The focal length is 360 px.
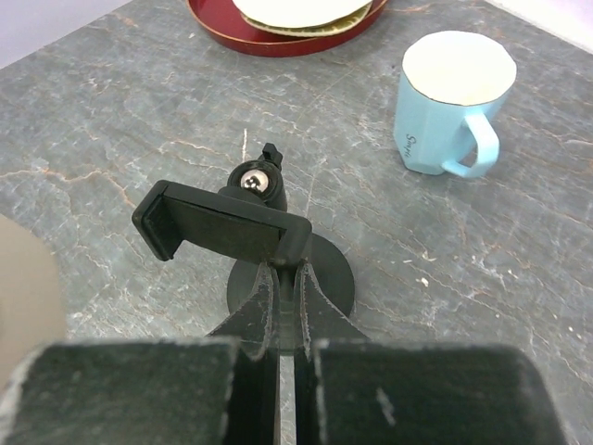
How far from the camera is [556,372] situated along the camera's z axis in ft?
0.909

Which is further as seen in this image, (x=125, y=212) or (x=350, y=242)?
(x=125, y=212)

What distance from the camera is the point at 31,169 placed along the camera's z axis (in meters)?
0.424

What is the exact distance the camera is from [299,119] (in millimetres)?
418

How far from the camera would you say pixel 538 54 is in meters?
0.428

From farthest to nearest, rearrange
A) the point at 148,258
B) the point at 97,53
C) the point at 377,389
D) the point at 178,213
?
the point at 97,53 > the point at 148,258 > the point at 178,213 > the point at 377,389

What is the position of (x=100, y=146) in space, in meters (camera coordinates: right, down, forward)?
(-0.232, -0.091, 0.430)

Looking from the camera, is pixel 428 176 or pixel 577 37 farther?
pixel 577 37

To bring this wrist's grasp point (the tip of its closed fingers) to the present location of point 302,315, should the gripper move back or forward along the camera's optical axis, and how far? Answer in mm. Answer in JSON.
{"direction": "back", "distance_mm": 56}

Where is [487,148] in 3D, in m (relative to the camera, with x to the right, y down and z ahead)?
(0.140, -0.054, 0.261)

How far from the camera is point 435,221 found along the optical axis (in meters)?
0.344

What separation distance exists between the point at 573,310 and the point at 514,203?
0.104m

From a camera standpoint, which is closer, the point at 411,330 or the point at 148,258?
the point at 411,330

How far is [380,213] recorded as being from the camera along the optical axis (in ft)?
1.159

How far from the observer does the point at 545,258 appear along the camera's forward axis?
1.042 ft

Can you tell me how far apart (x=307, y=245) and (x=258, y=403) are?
97 millimetres

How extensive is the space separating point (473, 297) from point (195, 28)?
498 mm

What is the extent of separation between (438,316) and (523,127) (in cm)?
23.2

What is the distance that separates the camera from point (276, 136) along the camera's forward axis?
0.410m

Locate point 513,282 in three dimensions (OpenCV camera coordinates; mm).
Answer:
(189, 51, 311)

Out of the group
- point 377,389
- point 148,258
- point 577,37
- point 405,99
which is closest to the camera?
point 377,389

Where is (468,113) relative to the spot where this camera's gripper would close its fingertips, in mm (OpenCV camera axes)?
(132, -103, 120)

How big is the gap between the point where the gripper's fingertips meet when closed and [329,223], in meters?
0.209

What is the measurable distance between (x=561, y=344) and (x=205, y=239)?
29.1 centimetres

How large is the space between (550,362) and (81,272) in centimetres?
42.4

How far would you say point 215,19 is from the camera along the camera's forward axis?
20.19 inches

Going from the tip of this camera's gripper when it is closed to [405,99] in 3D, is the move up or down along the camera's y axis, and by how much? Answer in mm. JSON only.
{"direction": "up", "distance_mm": 122}
